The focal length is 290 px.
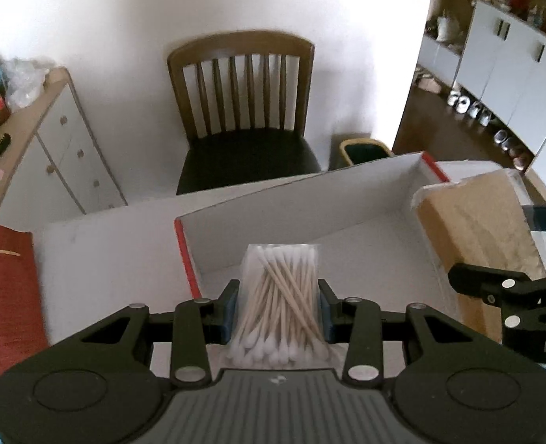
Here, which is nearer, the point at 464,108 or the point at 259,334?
the point at 259,334

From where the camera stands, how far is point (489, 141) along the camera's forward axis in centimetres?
181.7

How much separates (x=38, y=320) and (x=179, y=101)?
0.79 meters

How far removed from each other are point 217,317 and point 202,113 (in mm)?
985

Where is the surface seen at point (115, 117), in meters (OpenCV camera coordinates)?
(-0.562, -0.368, 0.896)

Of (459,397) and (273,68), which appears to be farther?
(273,68)

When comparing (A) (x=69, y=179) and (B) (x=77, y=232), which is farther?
(A) (x=69, y=179)

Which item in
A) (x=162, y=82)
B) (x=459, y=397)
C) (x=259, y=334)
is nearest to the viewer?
(x=459, y=397)

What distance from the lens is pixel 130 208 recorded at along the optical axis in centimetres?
40.4

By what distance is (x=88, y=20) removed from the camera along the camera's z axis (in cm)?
59.5

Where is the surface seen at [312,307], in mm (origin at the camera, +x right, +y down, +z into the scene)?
(17, 38, 126)

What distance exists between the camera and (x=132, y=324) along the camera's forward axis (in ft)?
0.27

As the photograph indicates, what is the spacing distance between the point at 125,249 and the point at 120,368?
346mm

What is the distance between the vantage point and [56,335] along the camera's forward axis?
0.930ft

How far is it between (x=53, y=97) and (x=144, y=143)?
0.44 meters

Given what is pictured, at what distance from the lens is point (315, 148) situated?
1277mm

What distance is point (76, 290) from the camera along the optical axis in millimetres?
323

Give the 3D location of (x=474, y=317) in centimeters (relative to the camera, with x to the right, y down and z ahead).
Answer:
(12.6, 6.1, 14.7)

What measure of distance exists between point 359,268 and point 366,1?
926mm

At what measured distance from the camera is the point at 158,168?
3.739ft

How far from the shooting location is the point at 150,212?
1.310 feet

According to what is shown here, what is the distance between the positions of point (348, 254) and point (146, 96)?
2.867 feet

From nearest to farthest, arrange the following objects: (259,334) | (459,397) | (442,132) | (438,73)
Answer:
(459,397) < (259,334) < (442,132) < (438,73)
